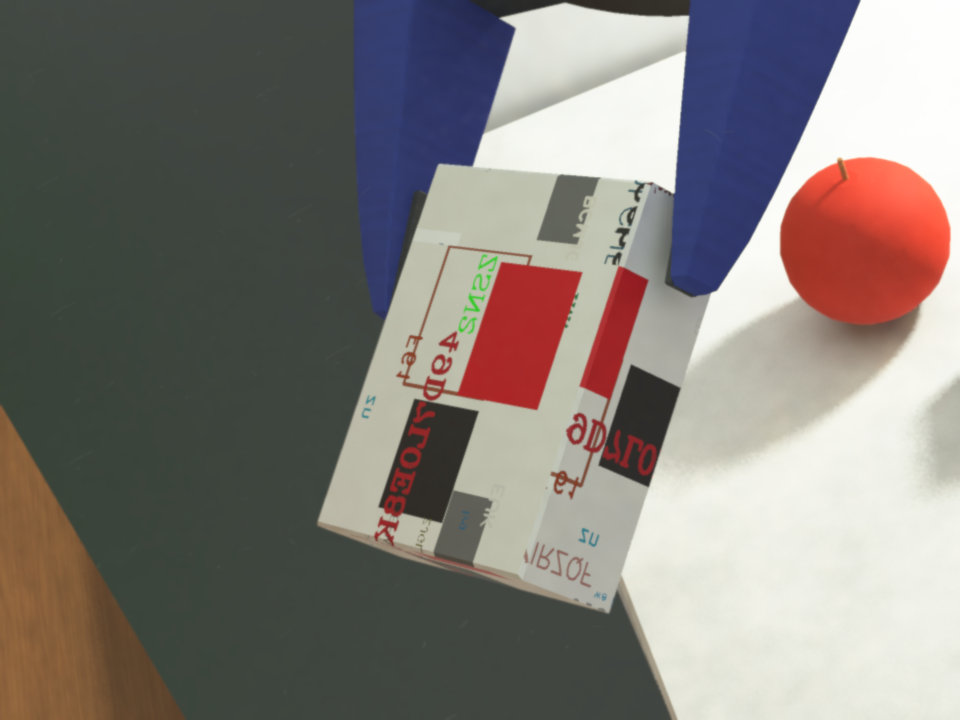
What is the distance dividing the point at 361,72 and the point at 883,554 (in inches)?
17.39

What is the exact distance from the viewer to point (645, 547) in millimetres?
1005

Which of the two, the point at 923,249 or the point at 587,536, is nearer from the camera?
the point at 587,536

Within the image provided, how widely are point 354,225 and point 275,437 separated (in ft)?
1.210

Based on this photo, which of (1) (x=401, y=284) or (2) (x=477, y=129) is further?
(2) (x=477, y=129)

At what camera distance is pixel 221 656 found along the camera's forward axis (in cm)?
253.1

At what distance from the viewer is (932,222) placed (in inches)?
40.51

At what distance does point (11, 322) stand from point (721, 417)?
86.31 inches

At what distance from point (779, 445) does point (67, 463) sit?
1.935m

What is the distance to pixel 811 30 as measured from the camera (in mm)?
503

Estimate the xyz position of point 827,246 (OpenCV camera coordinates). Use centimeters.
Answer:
(13.7, -4.5, 102.6)

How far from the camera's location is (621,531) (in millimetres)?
504

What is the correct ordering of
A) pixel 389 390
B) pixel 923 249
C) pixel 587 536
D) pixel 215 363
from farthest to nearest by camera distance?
1. pixel 215 363
2. pixel 923 249
3. pixel 389 390
4. pixel 587 536

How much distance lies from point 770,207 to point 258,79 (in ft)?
7.563

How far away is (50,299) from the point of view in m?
3.148

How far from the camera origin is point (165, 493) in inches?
108.91

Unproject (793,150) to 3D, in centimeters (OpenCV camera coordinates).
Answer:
(6.1, -4.1, 50.5)

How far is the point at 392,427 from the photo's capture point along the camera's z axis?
0.530m

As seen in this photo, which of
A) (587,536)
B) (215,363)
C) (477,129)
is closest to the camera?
(587,536)

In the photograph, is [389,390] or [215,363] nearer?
[389,390]

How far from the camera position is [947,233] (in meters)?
1.039

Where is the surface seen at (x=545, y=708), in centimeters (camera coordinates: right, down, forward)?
(5.9, 31.3, 232.6)
